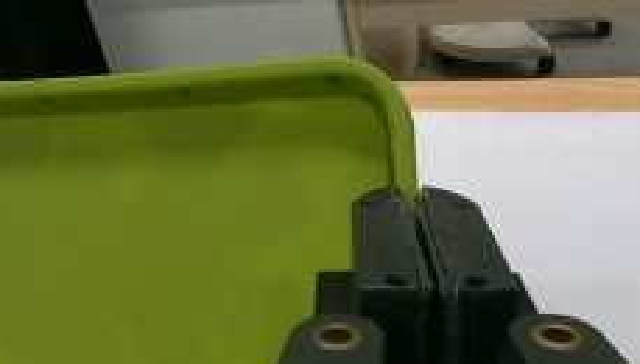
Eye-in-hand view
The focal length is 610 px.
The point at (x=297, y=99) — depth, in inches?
4.6in from the camera.
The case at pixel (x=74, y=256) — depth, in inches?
5.1in from the camera.
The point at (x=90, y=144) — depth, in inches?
5.3in from the camera.
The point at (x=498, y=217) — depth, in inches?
12.0in from the camera.
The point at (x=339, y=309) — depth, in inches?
3.2in from the camera.
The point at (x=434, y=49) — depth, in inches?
82.0in from the camera.
